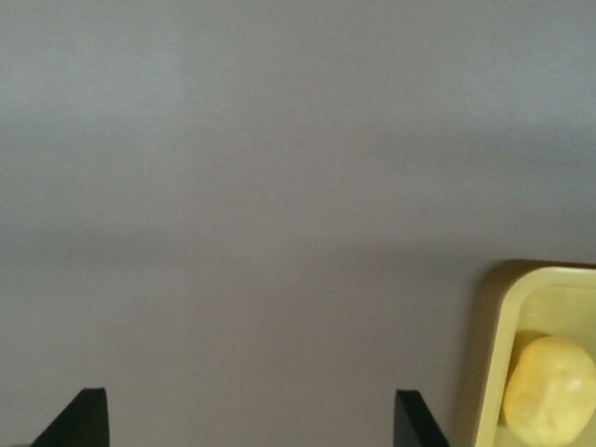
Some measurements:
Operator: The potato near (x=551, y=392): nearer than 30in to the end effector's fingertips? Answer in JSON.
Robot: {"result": true}
